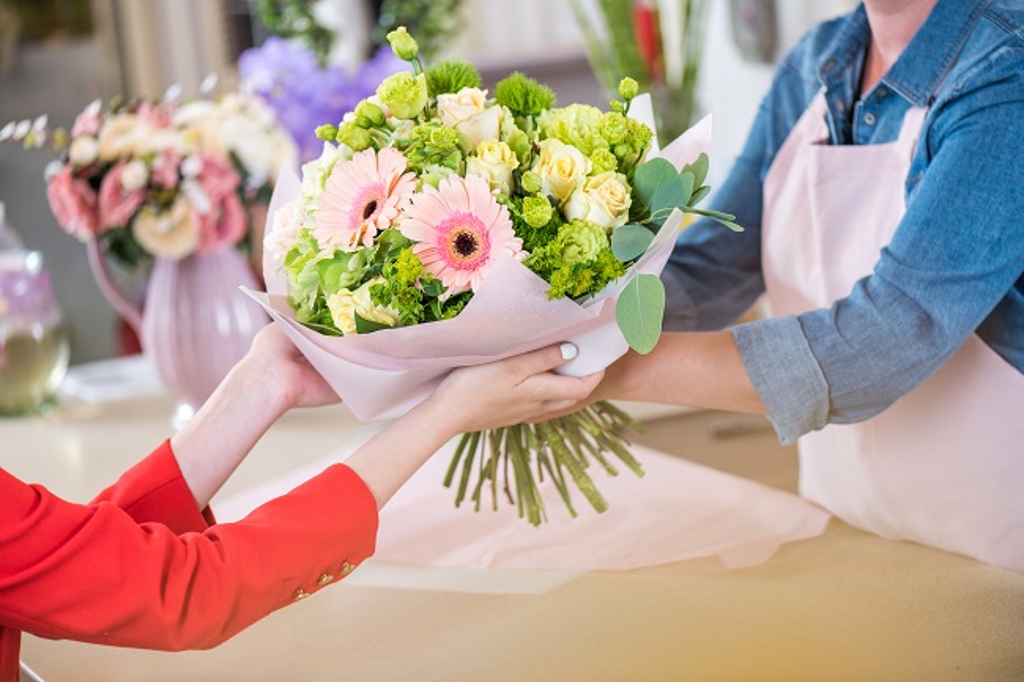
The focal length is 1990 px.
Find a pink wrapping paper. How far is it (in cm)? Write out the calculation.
Pixel: (588, 539)
Endpoints: (219, 515), (824, 520)
Size in pixels = sqrt((824 - 219)**2 + (520 - 515)**2) = 605 px
Actual size ~ 60.0 cm
Depth = focal length * actual size / size in pixels = 1990 * 60.0 / 605 = 197.4 cm
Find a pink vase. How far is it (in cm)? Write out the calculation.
Pixel: (189, 320)
Endpoints: (93, 241), (222, 377)
Size in pixels = sqrt((222 - 93)**2 + (377 - 241)**2) = 187 px
Actual size ~ 23.6 cm
Depth = focal length * actual size / size in pixels = 1990 * 23.6 / 187 = 251.1 cm
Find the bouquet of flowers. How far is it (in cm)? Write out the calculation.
Pixel: (479, 255)
Endpoints: (281, 185), (659, 331)
Size in pixels = sqrt((659 - 281)**2 + (331 - 185)**2) = 405 px
Actual size ~ 34.0 cm
Depth = focal length * actual size / size in pixels = 1990 * 34.0 / 405 = 167.1 cm
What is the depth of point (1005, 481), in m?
1.85
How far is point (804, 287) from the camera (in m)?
2.01
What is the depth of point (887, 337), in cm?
175.7
